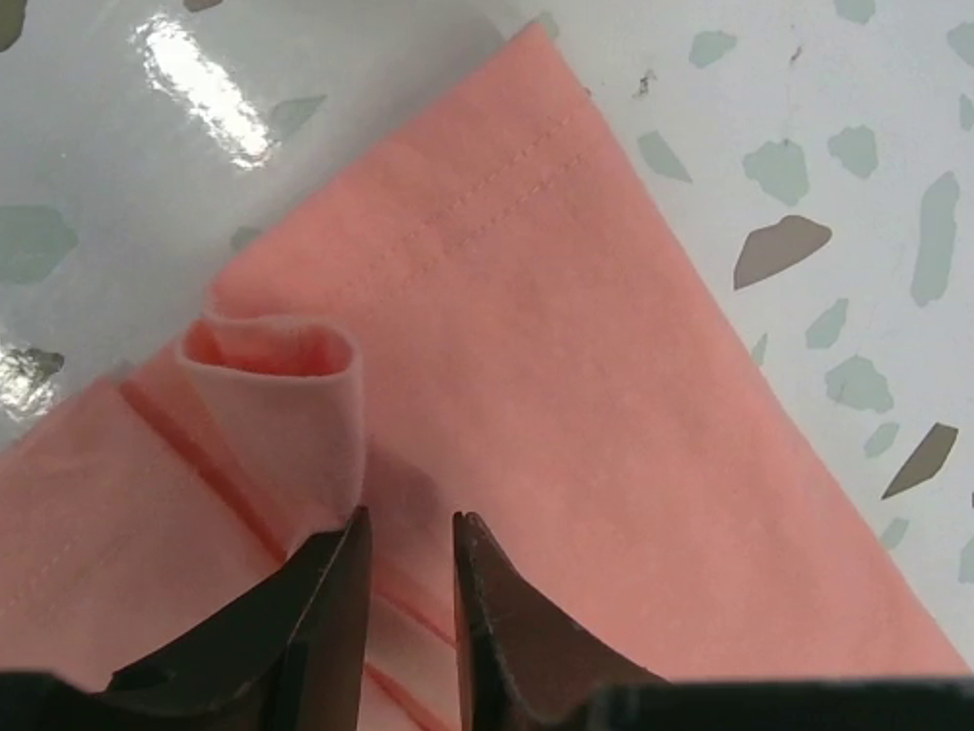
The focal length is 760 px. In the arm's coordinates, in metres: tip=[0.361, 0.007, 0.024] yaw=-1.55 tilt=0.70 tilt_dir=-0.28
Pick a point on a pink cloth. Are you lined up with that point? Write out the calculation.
Pink cloth: at (548, 371)
Where the gripper would land if lowered straight down: (401, 513)
Offset right in the picture ≈ 0.032 m
Offset up in the picture ≈ 0.028 m
Picture right, in the arm's axes = (cos(yaw), sin(yaw)) = (cos(-1.55), sin(-1.55)) = (0.021, -1.000)
Picture up, in the arm's axes = (-sin(yaw), cos(yaw)) = (1.000, 0.021)
Move = offset right × picture right + offset up × picture up = 0.032 × (0.021, -1.000) + 0.028 × (1.000, 0.021) = (0.029, -0.031) m
New position = tip + move = (0.361, 0.007) + (0.029, -0.031) = (0.390, -0.024) m
Length of the move = √(0.029² + (-0.031)²) = 0.042 m
Lined up (within 0.02 m)? 0.042 ≥ 0.02, so no
